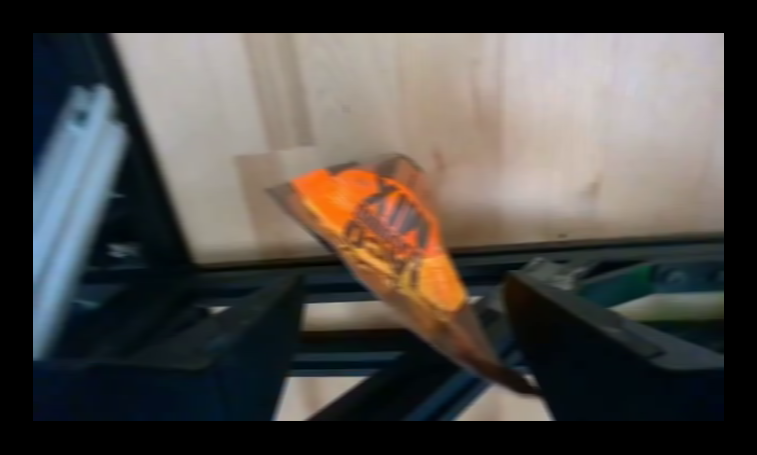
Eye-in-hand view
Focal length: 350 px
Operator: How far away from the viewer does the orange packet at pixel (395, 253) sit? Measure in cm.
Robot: 11.7 centimeters
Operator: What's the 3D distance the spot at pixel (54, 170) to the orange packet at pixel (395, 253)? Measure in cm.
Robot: 16.6 centimeters
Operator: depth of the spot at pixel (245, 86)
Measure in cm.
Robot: 17.2 centimeters
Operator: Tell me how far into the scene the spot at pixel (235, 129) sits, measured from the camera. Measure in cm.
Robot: 18.2 centimeters
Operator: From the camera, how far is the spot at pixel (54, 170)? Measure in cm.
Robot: 16.2 centimeters
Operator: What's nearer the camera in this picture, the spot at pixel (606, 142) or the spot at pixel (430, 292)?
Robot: the spot at pixel (430, 292)
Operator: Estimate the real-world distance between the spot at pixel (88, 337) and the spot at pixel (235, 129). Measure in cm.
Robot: 12.0 centimeters
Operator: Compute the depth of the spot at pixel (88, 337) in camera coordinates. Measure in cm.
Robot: 16.1 centimeters
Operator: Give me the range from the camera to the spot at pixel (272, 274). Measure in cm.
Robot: 20.2 centimeters
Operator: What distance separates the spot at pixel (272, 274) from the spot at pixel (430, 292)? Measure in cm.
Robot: 11.5 centimeters
